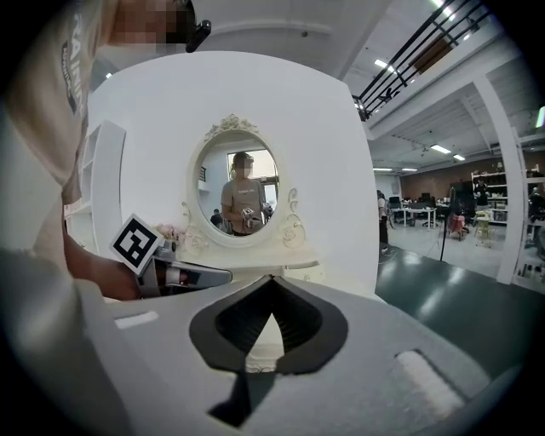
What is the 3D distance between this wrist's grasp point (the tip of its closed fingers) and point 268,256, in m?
0.547

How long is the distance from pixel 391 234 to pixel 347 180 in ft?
11.321

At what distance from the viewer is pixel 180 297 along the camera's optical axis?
0.062m

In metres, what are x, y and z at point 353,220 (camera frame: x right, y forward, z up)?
(0.491, 0.702, -0.028)

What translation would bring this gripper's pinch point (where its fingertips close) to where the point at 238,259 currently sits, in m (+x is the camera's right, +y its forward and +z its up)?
(-0.172, 0.534, -0.172)

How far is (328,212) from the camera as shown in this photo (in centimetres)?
68.0

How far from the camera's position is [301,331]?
2.63 inches

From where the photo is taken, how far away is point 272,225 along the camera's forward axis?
631 millimetres

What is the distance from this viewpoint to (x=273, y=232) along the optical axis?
642 mm

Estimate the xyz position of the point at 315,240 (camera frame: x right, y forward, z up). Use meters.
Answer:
(0.235, 0.675, -0.133)

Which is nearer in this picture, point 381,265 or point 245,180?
point 245,180

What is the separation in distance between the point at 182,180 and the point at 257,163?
0.420 meters

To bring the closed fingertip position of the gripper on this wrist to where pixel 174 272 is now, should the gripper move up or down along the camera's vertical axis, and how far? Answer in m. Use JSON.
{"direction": "down", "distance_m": 0.037}

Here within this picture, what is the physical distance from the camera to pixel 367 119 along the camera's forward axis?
209.7 centimetres

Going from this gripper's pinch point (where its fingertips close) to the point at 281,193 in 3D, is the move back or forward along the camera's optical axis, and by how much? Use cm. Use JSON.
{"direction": "forward", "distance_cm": 51.5}

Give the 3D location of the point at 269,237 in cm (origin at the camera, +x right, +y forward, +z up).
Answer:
(-1.4, 64.1, -10.5)

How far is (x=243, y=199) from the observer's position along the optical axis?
664 millimetres

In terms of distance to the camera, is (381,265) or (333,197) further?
(381,265)

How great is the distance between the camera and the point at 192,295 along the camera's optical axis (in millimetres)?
67

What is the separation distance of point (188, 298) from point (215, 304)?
1.9 centimetres

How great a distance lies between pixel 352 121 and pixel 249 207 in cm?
90.1

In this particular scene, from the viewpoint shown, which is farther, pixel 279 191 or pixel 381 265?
pixel 381 265

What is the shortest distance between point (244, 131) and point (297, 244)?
65.1 cm

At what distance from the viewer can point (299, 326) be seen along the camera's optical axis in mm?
69

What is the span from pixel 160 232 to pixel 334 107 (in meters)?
1.307
